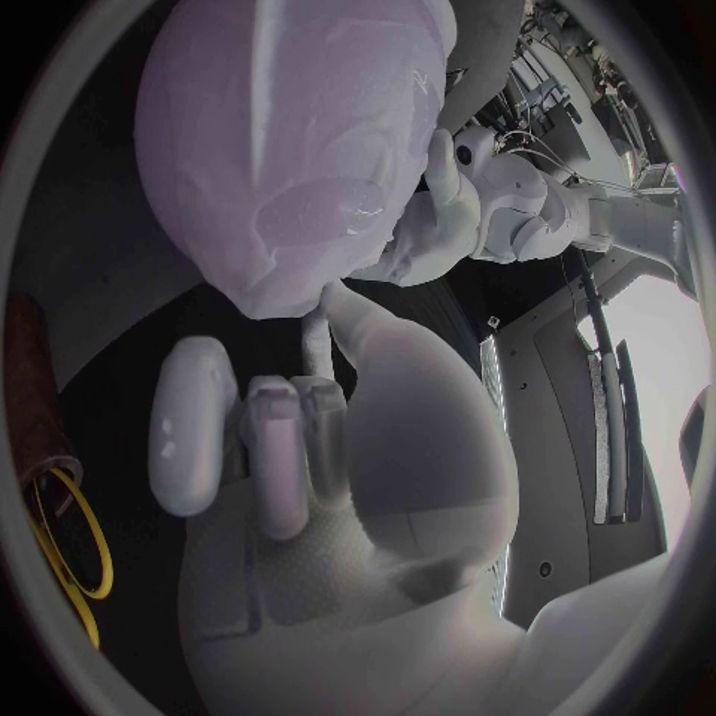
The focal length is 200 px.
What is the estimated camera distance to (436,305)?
5.325 ft

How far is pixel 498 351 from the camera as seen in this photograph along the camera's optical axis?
2.04 meters

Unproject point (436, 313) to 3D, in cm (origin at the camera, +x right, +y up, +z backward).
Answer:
(68.7, 28.1, -155.2)

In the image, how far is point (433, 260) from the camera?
0.20m

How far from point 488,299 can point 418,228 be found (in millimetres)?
2661

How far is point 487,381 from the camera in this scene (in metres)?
1.85

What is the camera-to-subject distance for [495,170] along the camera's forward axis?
0.15m

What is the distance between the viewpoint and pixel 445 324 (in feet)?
5.31

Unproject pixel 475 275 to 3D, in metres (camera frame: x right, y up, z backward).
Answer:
(1.535, 0.818, -2.167)

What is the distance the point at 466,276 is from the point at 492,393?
1.21 meters

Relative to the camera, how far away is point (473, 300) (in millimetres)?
2275

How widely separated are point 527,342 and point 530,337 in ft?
0.22

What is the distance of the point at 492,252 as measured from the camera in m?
0.21

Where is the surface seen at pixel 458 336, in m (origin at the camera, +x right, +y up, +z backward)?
(1.019, 0.157, -1.770)

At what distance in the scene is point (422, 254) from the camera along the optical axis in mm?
193

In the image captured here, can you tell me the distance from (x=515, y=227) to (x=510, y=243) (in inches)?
0.75
